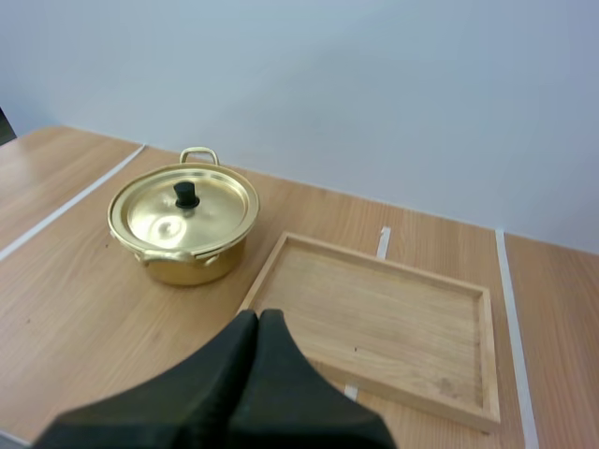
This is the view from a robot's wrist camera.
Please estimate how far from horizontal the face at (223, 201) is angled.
approximately 11°
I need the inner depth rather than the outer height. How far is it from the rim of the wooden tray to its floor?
approximately 0.015 m
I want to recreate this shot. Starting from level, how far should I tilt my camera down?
approximately 41°
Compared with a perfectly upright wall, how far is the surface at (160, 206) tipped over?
approximately 80°
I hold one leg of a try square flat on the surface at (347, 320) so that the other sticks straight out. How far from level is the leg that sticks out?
approximately 90°
